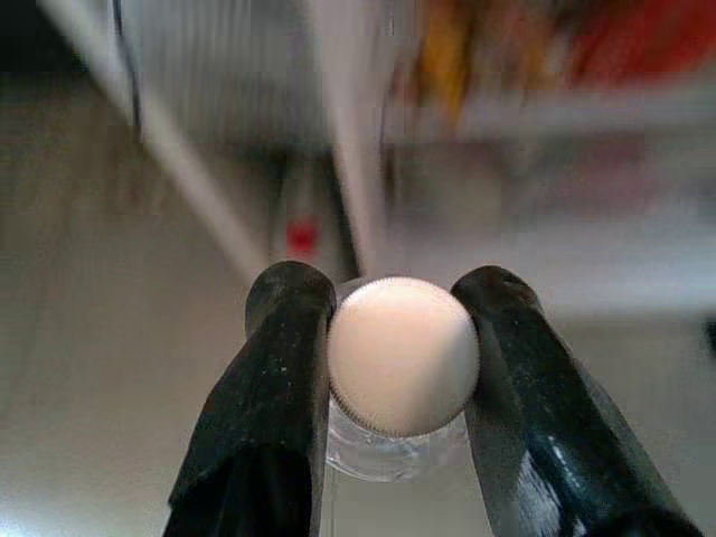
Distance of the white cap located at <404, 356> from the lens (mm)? 80 mm
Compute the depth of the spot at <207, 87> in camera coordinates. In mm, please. 284 mm
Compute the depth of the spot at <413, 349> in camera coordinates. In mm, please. 80 mm
